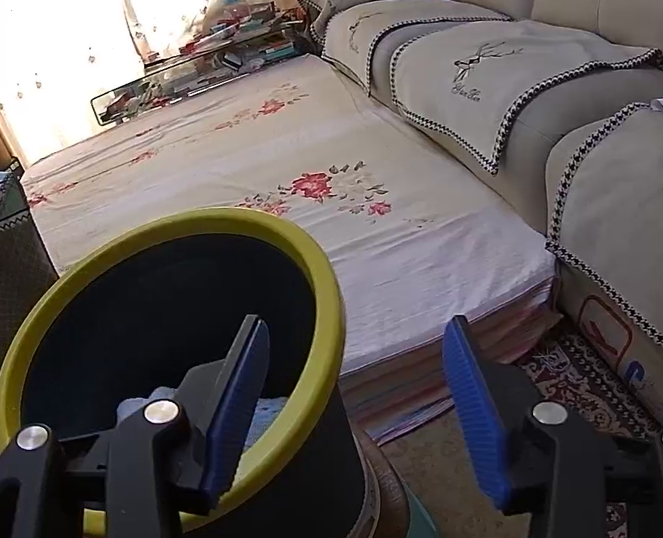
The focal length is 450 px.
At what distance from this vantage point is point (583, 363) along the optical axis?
84.3 cm

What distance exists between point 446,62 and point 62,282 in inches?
40.13

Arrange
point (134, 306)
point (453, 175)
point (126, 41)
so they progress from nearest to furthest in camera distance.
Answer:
point (134, 306) → point (453, 175) → point (126, 41)

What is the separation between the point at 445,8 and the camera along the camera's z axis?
1.438 meters

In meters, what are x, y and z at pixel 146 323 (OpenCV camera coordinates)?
(-0.148, 0.046, 0.335)

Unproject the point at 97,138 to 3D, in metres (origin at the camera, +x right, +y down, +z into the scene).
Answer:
(-1.316, -0.687, 2.176)

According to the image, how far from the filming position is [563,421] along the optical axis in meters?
0.073

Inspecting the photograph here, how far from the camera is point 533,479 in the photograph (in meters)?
0.065

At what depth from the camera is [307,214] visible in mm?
1132

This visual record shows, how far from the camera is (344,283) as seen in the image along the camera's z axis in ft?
3.011

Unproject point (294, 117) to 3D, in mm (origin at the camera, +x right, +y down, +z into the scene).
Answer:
(-144, -573, 1634)

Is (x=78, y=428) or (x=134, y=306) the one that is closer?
(x=78, y=428)

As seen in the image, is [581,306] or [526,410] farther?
[581,306]

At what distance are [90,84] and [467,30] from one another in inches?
91.61

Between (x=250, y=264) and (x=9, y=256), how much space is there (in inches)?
15.42

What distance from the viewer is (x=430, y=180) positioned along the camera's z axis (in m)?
1.116

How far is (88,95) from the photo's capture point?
2.379 meters

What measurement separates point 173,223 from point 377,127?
47.90 inches

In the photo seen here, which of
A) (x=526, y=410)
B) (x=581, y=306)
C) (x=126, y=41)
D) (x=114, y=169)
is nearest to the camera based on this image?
(x=526, y=410)

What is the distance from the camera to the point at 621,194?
0.568 metres

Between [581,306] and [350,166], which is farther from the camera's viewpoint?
[350,166]

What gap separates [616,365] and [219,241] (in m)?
0.781

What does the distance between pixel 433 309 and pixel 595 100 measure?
52.7 centimetres
